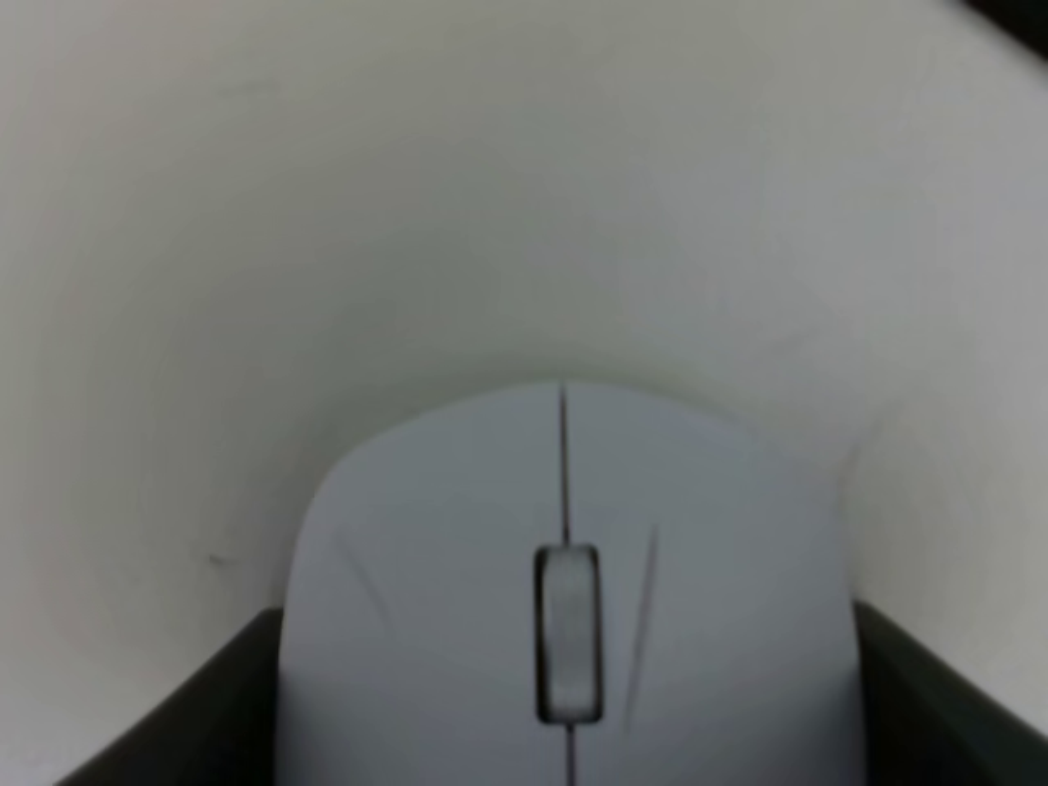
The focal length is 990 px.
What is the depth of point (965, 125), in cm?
9.9
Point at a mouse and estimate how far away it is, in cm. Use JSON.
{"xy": [554, 582], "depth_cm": 9.7}
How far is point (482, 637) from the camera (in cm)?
9.5
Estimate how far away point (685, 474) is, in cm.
10.0
